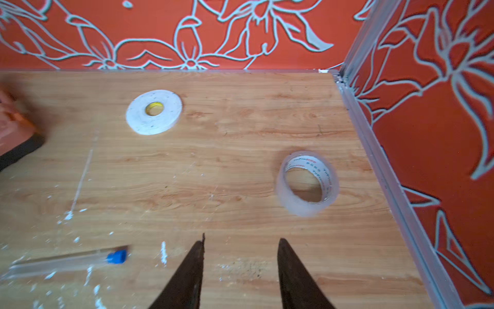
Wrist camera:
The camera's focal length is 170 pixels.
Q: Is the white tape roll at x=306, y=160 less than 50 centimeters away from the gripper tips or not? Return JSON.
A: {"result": true}
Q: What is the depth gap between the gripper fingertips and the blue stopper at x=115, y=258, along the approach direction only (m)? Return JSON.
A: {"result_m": 0.092}
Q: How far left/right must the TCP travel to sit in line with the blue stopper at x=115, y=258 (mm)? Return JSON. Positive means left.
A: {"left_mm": 181}
